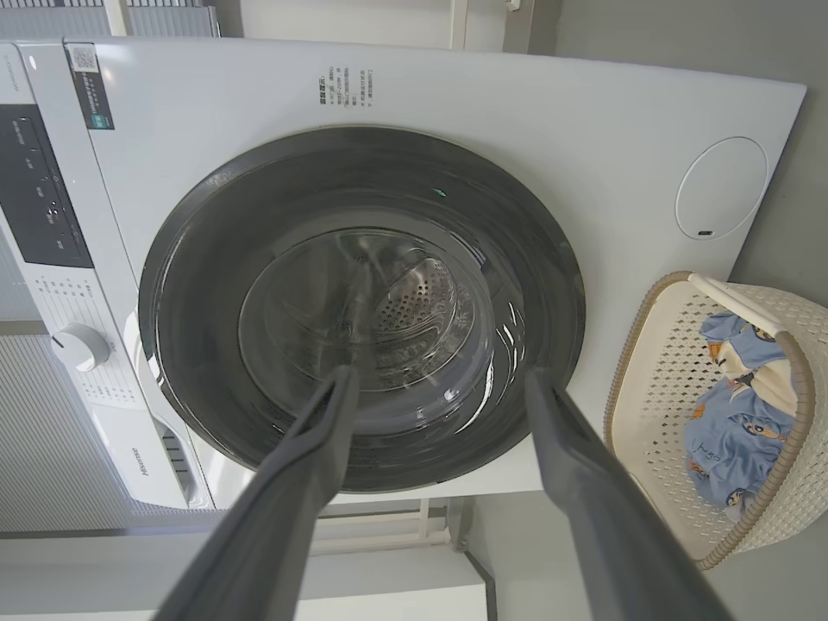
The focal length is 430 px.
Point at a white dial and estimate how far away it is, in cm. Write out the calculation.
Pixel: (81, 347)
Edges: (66, 326), (94, 367)
Apparent size = √((94 - 66)² + (367 - 326)²) = 50 px
Real size ≈ 5.3 cm
Depth = focal length · real size / apparent size = 430 · 5.3 / 50 = 45.6 cm
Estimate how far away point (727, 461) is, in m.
0.470
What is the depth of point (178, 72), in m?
0.343
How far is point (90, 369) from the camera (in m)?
0.475
